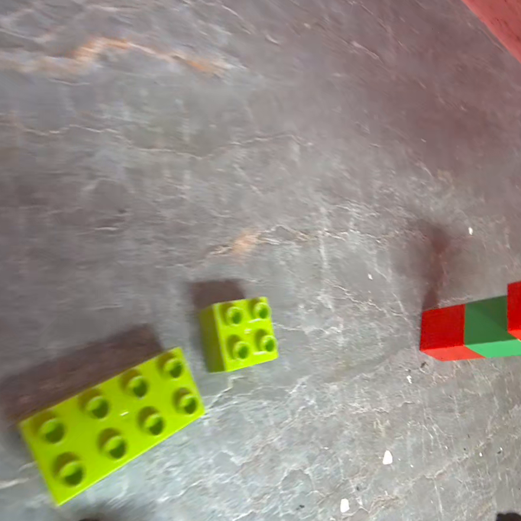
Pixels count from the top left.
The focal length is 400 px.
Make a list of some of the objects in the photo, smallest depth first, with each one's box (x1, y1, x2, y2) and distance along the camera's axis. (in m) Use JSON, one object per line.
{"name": "lime green toy brick", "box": [20, 348, 204, 505], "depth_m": 0.147}
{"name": "lime green toy brick", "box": [200, 297, 279, 372], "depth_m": 0.197}
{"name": "red toy brick", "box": [420, 305, 482, 361], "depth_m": 0.311}

